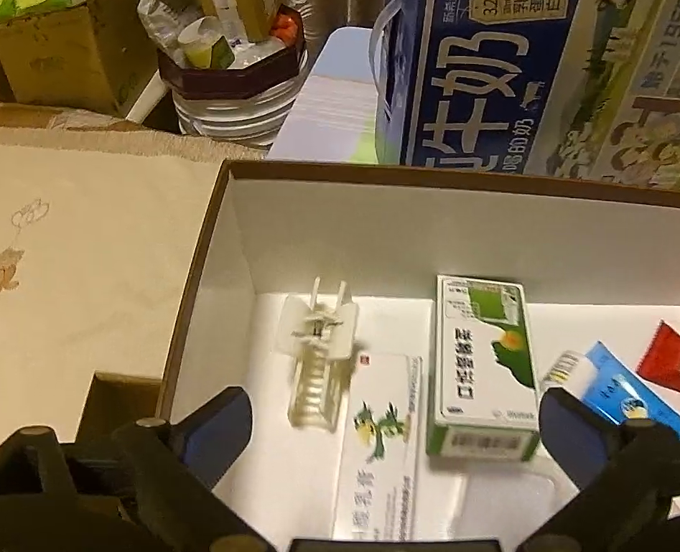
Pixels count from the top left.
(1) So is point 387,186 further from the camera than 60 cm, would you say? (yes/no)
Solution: No
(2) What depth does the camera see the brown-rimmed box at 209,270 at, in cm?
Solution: 24.6 cm
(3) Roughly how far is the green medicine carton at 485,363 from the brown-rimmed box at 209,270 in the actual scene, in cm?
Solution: 14.7 cm
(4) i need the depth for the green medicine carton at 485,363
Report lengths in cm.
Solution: 27.0 cm
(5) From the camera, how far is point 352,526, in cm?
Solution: 24.4 cm
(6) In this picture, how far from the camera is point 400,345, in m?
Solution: 0.333 m
